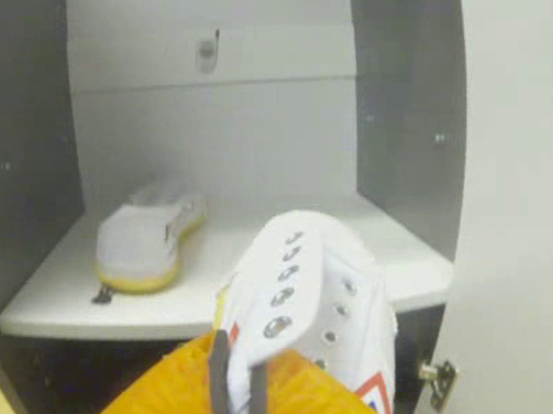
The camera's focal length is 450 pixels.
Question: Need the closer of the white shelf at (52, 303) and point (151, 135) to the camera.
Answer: The white shelf at (52, 303), it seems.

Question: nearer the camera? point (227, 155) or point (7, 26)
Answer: Point (7, 26), it seems.

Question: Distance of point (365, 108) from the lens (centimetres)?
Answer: 49.5 cm or so.

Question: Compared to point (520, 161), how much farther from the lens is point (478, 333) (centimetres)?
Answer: 5.4 cm more distance.

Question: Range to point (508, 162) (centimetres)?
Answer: I'd estimate 24.3 cm.

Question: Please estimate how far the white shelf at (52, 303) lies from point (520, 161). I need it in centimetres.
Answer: I get 32.1 cm.

